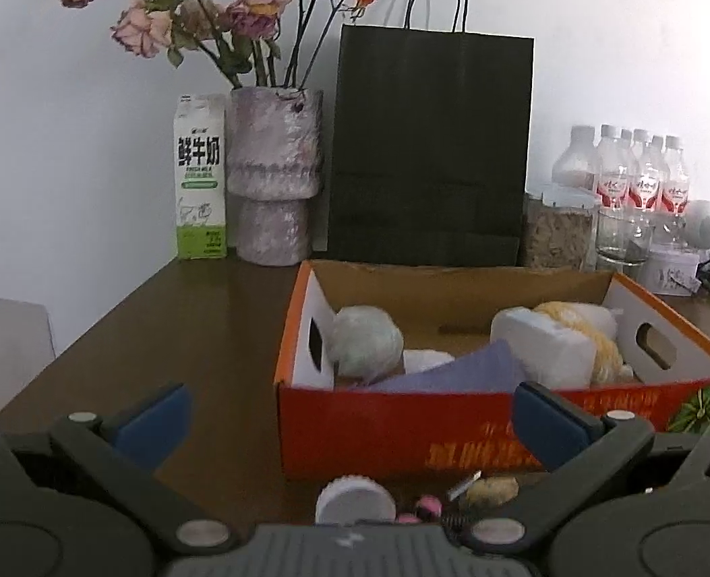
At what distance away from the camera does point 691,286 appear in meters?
0.618

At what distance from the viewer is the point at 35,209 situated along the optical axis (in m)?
0.794

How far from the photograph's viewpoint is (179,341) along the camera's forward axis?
1.519 ft

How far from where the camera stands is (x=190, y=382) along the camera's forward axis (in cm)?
39.9

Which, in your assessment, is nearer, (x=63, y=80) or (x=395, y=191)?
(x=395, y=191)

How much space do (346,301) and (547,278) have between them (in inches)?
8.07

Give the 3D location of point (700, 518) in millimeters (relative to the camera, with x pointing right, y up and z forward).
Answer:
(49, -34, 54)

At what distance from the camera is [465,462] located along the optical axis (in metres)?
0.290

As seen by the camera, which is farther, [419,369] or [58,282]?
[58,282]

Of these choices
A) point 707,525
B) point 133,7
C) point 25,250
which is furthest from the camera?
point 25,250

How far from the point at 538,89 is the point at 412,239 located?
308mm

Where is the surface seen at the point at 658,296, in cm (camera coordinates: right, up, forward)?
(43.3, -1.6, 62.6)

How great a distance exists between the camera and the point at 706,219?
2.164 ft

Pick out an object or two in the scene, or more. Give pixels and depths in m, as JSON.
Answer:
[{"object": "milk carton", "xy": [201, 189], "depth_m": 0.664}, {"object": "orange cardboard box", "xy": [498, 438], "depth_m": 0.282}, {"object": "purple cloth", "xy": [458, 374], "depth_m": 0.377}, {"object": "black paper bag", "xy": [427, 148], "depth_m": 0.615}, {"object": "pale ball", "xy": [363, 340], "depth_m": 0.388}]

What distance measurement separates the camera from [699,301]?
60.8 centimetres

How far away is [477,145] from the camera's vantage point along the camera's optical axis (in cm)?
60.5

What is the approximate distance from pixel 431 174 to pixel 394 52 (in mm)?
164

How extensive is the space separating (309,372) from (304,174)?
373 mm
